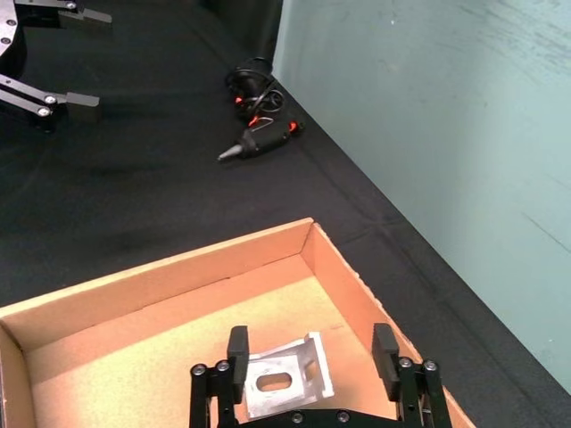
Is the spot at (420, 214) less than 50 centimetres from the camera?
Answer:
no
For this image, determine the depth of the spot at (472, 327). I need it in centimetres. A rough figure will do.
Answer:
29 centimetres
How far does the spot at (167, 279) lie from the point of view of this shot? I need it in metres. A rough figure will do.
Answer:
0.23 metres
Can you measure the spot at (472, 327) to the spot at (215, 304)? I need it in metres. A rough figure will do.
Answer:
0.21 metres
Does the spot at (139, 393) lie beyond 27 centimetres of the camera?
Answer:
no
